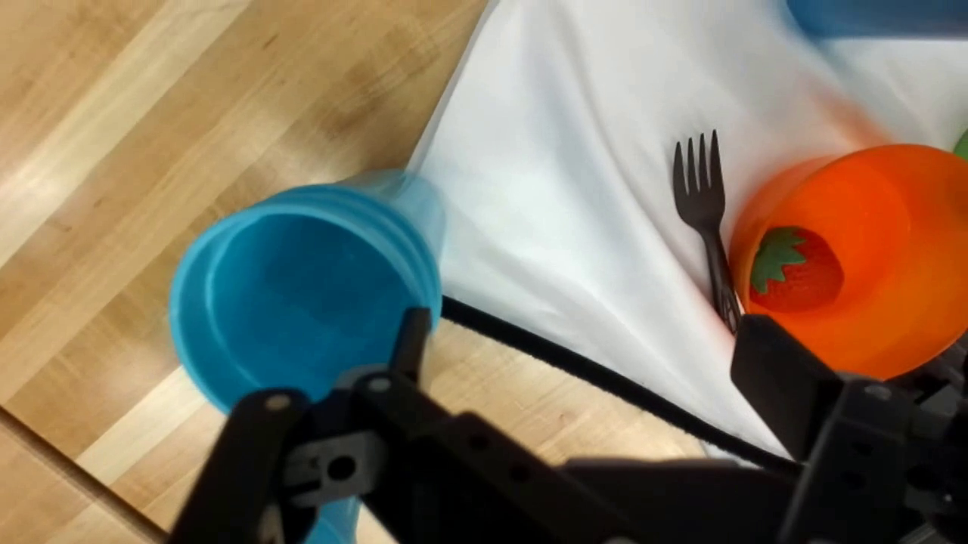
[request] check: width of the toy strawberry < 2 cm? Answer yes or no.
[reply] No
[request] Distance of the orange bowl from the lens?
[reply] About 30.1 cm
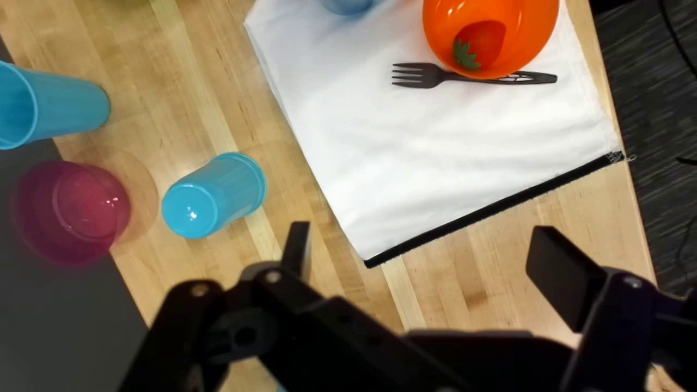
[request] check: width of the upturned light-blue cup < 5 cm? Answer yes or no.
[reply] No
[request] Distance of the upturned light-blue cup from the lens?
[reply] About 34.6 cm
